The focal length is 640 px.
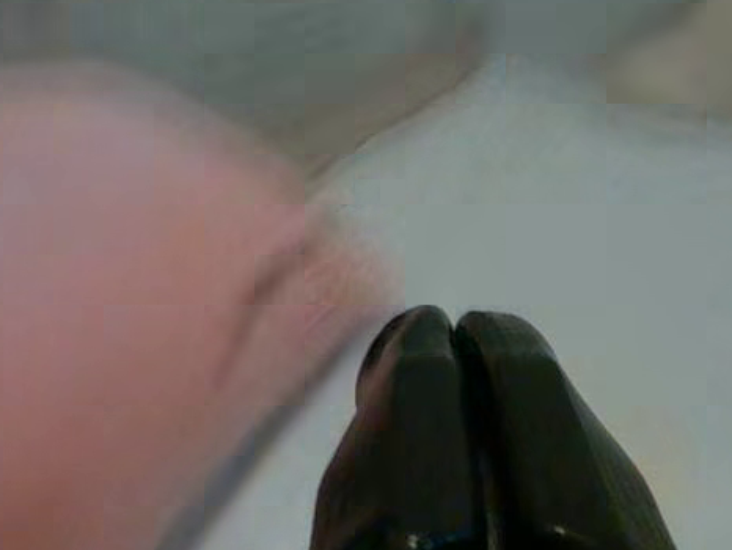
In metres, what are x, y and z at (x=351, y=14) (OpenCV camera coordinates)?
(-0.019, -0.341, 0.847)

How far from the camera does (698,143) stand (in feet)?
2.860

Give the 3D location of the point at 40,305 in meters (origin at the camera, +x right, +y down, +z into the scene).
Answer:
(-0.120, 0.011, 0.246)

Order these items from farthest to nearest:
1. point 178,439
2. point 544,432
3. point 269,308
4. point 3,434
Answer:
point 269,308
point 178,439
point 3,434
point 544,432

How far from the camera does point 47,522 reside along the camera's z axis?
0.215m

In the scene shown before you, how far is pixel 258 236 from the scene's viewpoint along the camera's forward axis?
1.140 ft

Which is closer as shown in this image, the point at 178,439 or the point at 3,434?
the point at 3,434

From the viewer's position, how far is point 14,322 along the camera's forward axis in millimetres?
236

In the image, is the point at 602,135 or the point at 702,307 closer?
the point at 702,307

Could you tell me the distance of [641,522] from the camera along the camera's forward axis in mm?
61

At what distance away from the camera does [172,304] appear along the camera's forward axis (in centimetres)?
28.3

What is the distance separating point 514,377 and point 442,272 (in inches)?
18.71

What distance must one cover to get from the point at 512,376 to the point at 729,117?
3.428ft

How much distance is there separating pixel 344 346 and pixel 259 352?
98mm

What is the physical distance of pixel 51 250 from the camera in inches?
10.56

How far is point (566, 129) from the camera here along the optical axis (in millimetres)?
906

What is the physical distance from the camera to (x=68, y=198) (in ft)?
0.981

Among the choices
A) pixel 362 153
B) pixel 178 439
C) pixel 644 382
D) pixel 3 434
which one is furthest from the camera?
pixel 362 153

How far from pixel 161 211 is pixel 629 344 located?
0.335 meters

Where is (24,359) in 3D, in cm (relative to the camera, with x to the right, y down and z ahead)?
(-11.8, 2.9, 23.0)

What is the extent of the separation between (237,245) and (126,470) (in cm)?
12.8

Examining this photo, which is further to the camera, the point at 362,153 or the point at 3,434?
the point at 362,153

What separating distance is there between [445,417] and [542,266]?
0.517 metres
